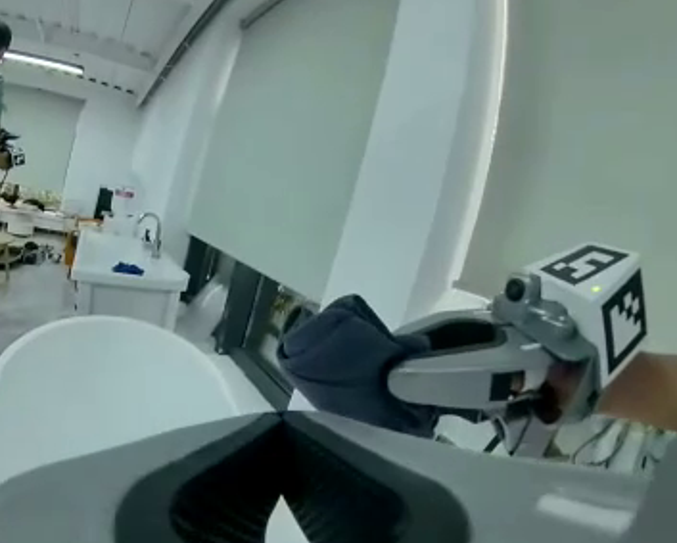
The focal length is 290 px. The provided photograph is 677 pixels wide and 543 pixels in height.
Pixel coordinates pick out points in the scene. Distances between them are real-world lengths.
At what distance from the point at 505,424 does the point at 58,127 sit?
576.1cm

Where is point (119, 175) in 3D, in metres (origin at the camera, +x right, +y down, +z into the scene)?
(-3.390, -1.570, 3.656)

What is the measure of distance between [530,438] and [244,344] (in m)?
1.475

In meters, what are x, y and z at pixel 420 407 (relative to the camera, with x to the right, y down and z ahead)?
(0.057, 0.090, 0.184)

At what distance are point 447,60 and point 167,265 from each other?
141.2cm

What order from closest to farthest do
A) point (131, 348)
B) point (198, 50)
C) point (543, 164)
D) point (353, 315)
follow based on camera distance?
point (353, 315)
point (543, 164)
point (131, 348)
point (198, 50)

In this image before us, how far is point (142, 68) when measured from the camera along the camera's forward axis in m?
2.616

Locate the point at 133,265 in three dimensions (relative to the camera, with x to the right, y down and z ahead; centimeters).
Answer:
(-90.3, -2.9, 108.5)

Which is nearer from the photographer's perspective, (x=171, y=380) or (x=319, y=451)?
(x=319, y=451)

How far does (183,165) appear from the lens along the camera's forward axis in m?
1.665

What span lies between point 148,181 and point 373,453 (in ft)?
9.130

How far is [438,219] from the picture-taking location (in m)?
0.512

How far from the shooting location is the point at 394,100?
0.572m

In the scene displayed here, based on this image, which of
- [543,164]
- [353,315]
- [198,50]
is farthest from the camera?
[198,50]

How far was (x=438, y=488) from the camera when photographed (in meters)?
0.060

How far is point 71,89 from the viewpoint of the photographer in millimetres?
2887

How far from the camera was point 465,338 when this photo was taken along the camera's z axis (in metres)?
0.224

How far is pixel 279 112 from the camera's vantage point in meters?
1.175

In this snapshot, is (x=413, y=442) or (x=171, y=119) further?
(x=171, y=119)

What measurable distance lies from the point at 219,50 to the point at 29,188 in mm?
4212

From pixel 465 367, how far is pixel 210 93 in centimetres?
216.5

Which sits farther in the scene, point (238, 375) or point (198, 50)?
point (198, 50)

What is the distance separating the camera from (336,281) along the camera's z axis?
24.69 inches
